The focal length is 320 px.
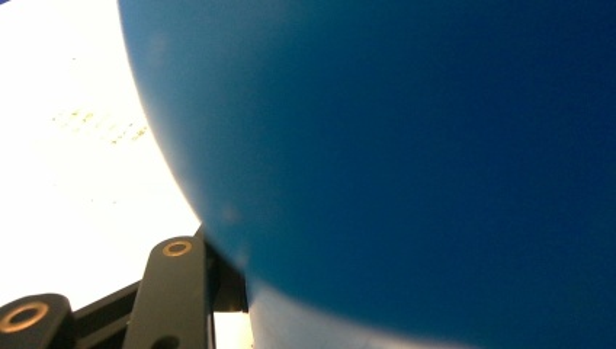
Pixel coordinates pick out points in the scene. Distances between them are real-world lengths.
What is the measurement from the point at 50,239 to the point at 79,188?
1.34 inches

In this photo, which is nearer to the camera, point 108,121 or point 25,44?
point 108,121

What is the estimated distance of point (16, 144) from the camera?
20.9 cm

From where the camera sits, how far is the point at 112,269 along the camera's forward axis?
159 mm

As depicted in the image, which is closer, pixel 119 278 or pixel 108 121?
pixel 119 278

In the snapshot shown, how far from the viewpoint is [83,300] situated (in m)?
0.149

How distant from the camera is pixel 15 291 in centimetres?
15.1

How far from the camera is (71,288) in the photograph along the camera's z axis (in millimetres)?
152

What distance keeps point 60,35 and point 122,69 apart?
0.303 ft

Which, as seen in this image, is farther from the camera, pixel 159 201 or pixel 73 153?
pixel 73 153

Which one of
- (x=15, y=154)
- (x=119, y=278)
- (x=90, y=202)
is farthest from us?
(x=15, y=154)

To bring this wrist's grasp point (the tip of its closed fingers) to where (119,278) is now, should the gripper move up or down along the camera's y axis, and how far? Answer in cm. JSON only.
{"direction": "down", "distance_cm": 4.3}

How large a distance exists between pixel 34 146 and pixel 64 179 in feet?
0.141

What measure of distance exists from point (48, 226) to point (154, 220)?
0.057m

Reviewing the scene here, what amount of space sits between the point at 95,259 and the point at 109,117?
11.4 cm

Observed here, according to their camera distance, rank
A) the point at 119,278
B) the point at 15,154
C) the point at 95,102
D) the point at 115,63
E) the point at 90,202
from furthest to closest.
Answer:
the point at 115,63, the point at 95,102, the point at 15,154, the point at 90,202, the point at 119,278

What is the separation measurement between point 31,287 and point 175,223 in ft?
0.231

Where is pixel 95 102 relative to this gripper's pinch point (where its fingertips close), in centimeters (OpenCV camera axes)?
(-17.1, -6.4, 12.7)

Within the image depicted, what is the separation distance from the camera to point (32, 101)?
0.778ft

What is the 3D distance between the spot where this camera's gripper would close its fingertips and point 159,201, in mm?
121

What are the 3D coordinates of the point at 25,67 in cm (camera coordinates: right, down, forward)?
(-23.6, -9.0, 26.3)

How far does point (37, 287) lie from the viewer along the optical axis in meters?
0.152

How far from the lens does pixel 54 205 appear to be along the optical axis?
181 millimetres

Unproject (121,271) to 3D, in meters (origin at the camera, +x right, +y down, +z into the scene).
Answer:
(-0.094, 0.049, 0.159)

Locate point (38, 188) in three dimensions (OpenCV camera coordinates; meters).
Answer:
(-0.162, 0.008, 0.188)

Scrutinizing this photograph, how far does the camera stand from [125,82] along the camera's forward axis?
0.838 feet
